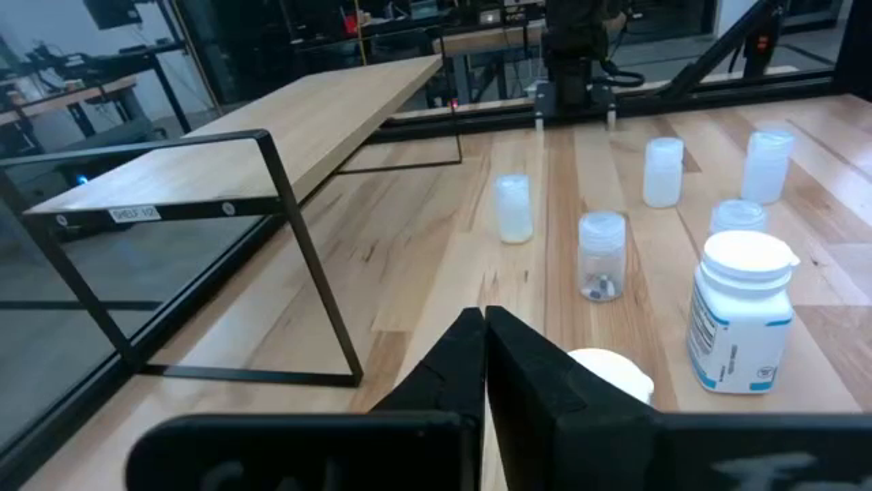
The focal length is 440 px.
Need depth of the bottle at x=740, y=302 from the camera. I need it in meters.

0.224m.

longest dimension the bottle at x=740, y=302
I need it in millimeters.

92mm.

